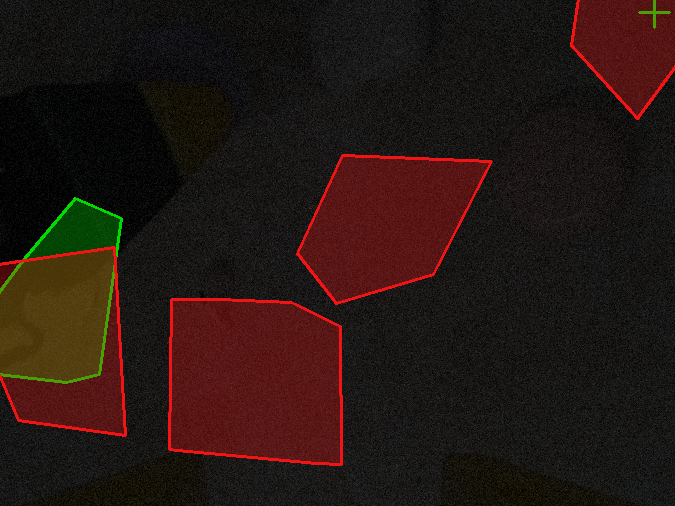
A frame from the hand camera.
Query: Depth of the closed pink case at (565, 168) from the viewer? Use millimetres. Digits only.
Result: 256
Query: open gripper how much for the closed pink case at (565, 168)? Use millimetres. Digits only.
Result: 47
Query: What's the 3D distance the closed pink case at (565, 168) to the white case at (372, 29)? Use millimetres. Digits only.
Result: 110
